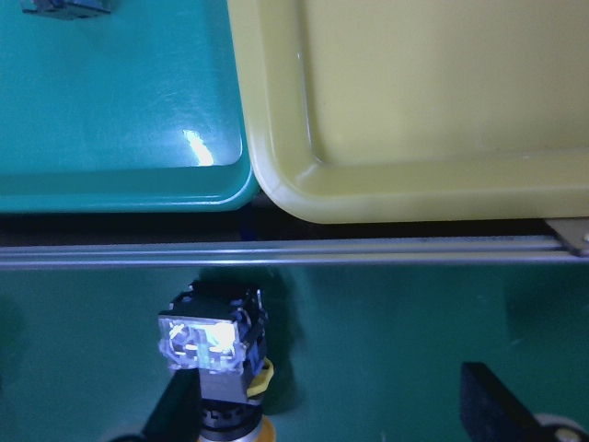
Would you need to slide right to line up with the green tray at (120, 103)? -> No.
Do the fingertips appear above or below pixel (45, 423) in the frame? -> Above.
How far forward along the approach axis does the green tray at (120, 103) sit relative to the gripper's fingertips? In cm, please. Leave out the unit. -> 10.5
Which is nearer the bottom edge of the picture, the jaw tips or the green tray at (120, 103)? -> The jaw tips.
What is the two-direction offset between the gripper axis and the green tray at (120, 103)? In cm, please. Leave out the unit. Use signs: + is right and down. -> [-11.6, -11.6]
